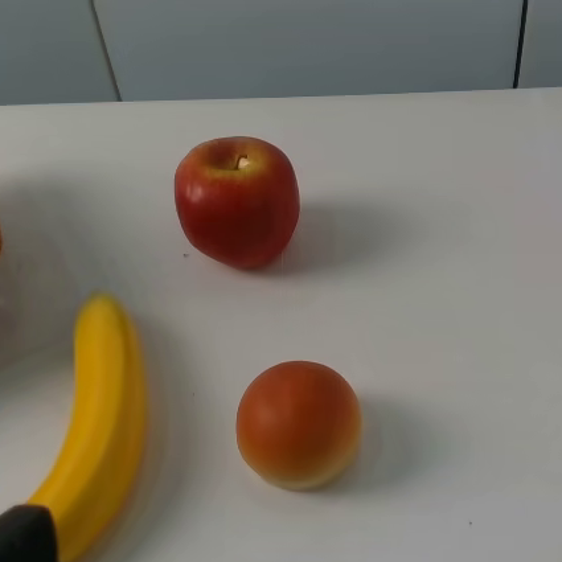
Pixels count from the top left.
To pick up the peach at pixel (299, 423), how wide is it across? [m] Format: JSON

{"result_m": 0.065}

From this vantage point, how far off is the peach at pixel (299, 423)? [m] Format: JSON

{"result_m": 0.396}

